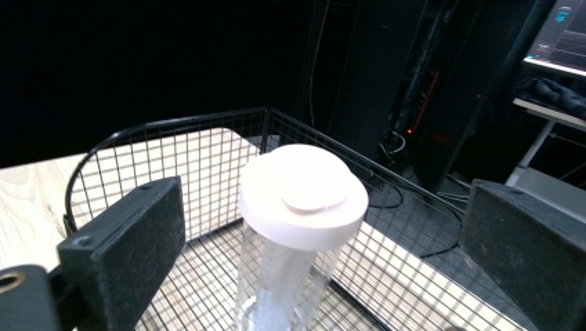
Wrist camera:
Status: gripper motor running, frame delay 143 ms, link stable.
Which is farther out, the spot at pixel (489,112) or the white lid at (301,195)?
spot at pixel (489,112)
Report the depth value at the spot at pixel (317,68). I need it in cm.
156.8
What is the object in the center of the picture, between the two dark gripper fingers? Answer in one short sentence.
It is a clear container with a white lid.
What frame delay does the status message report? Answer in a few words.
143 ms
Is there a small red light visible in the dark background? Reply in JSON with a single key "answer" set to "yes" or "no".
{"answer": "yes"}
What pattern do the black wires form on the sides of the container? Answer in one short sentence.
The wires form a grid of small squares.
closer one? the spot at pixel (420,299) / the spot at pixel (203,142)
spot at pixel (420,299)
